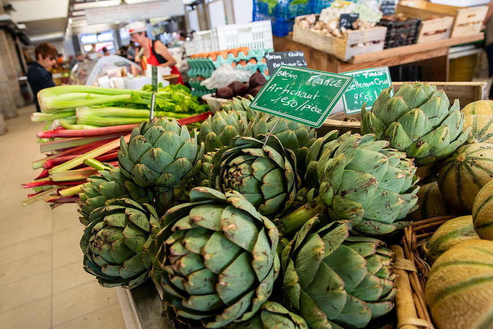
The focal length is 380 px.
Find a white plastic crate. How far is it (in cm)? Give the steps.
Location: (232, 38)
Endpoints: (183, 45), (271, 32)
Size in the image = sqrt((271 - 183)^2 + (45 - 32)^2) = 89 px
Actual size: about 42.8 cm
Depth = focal length * actual size / size in the image = 380 * 42.8 / 89 = 182.7 cm
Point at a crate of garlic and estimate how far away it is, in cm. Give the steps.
Location: (338, 36)
Endpoints: (292, 30), (384, 42)
Size in the image = sqrt((384 - 292)^2 + (42 - 30)^2) = 93 px
Actual size: about 42.3 cm
Depth = focal length * actual size / size in the image = 380 * 42.3 / 93 = 172.8 cm
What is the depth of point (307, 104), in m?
0.762
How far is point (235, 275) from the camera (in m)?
0.568
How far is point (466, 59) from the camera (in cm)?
257.3
